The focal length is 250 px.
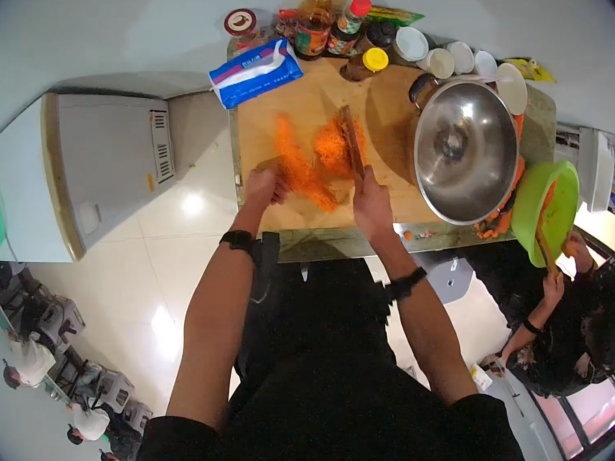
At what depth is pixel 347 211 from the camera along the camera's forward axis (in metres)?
0.625

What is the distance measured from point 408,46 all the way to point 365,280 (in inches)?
24.54

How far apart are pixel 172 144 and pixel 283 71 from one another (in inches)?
39.81

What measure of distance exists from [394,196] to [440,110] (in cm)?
25.9

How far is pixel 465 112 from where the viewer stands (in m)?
0.489

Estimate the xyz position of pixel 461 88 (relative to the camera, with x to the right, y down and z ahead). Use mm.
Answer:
(375, -343, 446)

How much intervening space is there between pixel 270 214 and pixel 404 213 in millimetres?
350

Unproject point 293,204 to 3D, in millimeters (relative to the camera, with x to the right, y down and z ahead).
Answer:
(-33, -60, 585)

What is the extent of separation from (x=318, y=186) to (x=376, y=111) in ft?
0.744

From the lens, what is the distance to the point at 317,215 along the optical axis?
609 mm

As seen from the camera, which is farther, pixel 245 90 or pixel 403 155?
pixel 403 155

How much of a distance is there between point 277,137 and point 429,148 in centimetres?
37.6

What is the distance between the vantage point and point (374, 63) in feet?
1.108

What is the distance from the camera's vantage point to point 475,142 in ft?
1.715

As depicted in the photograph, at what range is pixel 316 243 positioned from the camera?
66.3 cm

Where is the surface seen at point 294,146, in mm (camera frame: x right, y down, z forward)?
(-28, -184, 526)

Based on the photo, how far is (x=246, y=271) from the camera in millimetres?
359

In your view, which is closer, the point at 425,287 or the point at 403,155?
the point at 425,287

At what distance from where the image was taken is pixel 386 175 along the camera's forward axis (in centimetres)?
57.9

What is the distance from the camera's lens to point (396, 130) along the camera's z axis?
537 millimetres
